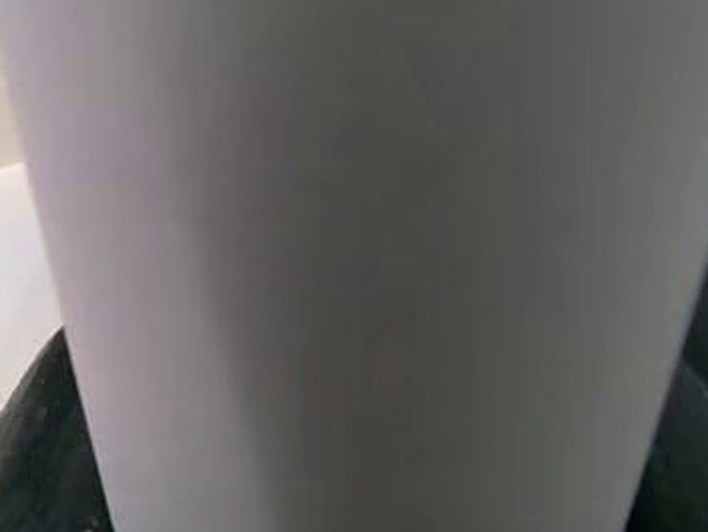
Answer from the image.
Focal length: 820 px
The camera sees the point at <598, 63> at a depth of 4.7 centimeters.
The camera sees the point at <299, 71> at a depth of 4.5 centimeters.
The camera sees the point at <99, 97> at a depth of 4.9 centimeters.
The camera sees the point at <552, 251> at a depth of 5.3 centimeters.
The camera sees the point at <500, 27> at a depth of 4.4 centimeters.
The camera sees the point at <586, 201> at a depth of 5.2 centimeters.
